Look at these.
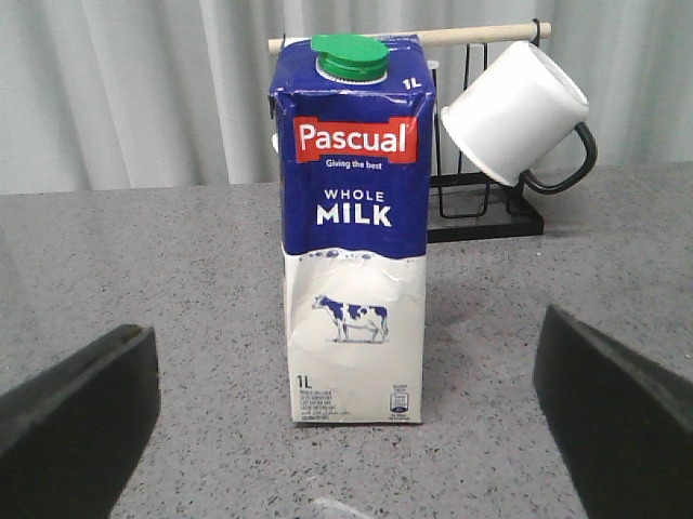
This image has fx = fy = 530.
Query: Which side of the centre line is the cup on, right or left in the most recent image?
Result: right
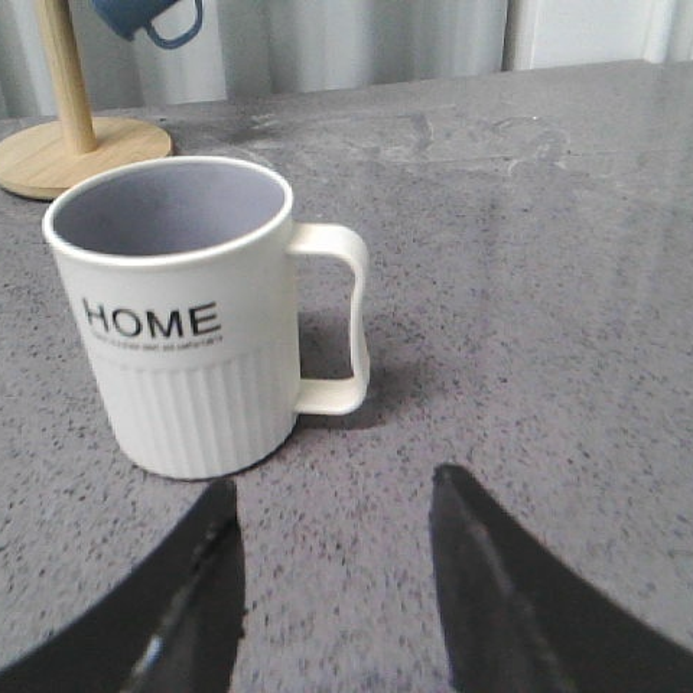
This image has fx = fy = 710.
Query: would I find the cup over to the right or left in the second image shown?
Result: left
